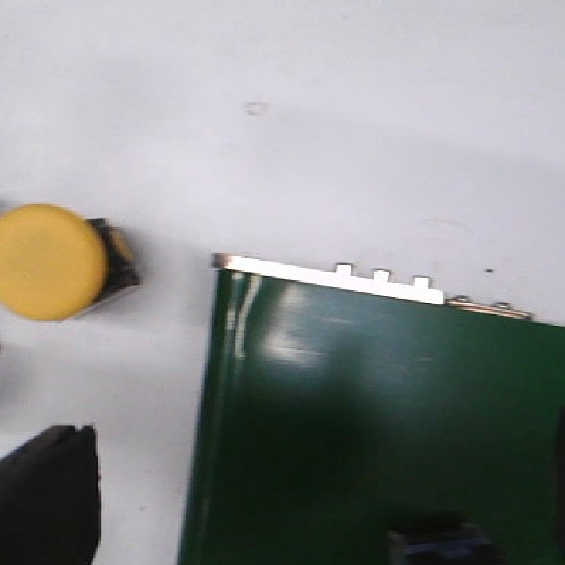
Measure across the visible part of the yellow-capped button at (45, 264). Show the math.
Real size ~ 3.7 cm
Edge pixels: (17, 208), (70, 314)
Size in pixels = sqrt((70 - 17)**2 + (314 - 208)**2) = 119 px
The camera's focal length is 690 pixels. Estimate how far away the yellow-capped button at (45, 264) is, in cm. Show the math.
Depth = focal length * real size / size in pixels = 690 * 3.7 / 119 = 21.5 cm
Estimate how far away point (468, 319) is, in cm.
24.4
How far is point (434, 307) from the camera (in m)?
0.242
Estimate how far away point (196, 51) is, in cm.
30.1
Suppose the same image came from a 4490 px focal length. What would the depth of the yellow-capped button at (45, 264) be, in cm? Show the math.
Depth = focal length * real size / size in pixels = 4490 * 3.7 / 119 = 139.6 cm
